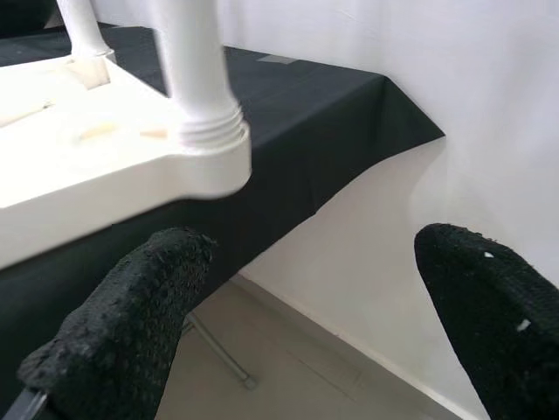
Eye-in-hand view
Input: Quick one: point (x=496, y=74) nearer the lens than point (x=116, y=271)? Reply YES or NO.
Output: NO.
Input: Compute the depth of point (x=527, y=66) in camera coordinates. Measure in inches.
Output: 15.0 inches.
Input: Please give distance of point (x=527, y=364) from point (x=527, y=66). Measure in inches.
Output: 16.8 inches.
